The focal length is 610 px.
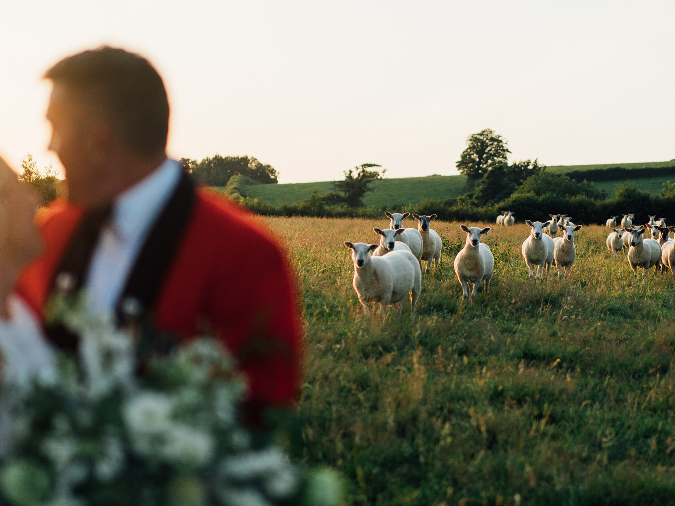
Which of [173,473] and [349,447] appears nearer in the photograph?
[173,473]

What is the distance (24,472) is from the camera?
4.13 ft

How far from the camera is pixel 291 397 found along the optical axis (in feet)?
6.39

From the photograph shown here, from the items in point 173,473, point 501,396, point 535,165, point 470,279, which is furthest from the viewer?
point 535,165

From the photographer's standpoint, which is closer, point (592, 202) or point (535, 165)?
point (592, 202)

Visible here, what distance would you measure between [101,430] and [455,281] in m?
12.8

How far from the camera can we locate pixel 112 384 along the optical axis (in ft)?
4.47

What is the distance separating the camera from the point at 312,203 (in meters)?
53.2

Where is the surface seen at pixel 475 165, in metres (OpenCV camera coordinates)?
(18.13, -11.48, 79.23)

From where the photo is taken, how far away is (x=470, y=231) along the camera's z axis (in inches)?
521

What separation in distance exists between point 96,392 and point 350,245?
9.66 metres

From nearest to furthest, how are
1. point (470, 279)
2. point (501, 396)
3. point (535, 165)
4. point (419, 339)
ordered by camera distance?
point (501, 396)
point (419, 339)
point (470, 279)
point (535, 165)

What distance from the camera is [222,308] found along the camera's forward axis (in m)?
1.88

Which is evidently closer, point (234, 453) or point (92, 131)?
point (234, 453)

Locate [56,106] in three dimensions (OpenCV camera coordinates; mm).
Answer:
(-874, -458, 1898)

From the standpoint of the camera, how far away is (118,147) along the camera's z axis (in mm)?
1938

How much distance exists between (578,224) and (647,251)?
27.4m

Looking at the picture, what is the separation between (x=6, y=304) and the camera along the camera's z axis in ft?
5.68

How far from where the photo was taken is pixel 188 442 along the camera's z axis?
46.8 inches

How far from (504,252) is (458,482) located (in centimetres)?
1706

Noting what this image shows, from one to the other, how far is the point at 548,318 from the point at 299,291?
4.18 m

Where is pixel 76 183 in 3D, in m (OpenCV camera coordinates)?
(-0.86, -0.23, 2.00)

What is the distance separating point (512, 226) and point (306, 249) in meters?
24.6
